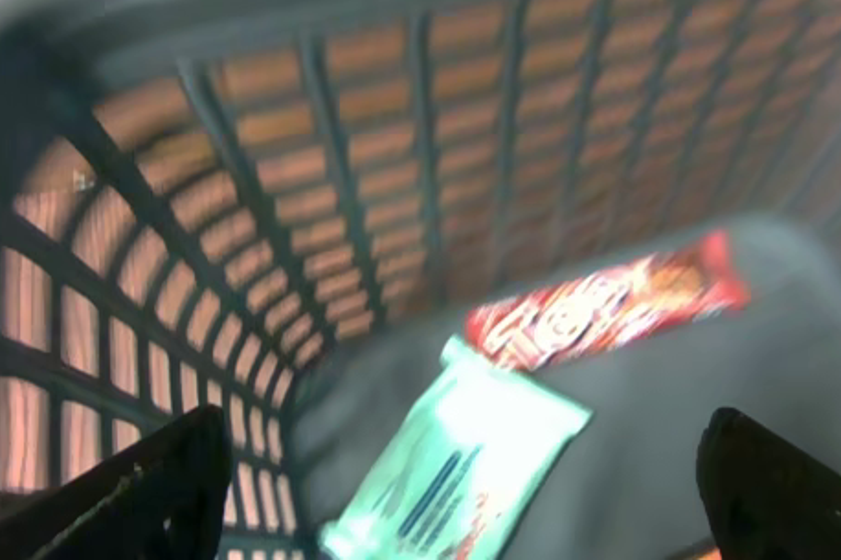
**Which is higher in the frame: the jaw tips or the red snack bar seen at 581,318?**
The red snack bar seen at 581,318.

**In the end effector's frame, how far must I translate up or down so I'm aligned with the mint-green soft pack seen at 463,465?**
18.5 centimetres down.

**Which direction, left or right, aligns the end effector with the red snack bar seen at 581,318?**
Right.

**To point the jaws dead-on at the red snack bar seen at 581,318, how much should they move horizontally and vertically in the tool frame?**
7.1 centimetres right / 13.1 centimetres down.

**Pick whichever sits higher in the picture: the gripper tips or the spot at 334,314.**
The spot at 334,314.

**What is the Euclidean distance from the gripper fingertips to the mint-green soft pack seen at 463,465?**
Approximately 24.7 centimetres.

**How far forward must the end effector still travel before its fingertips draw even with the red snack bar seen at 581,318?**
Approximately 22.6 centimetres.

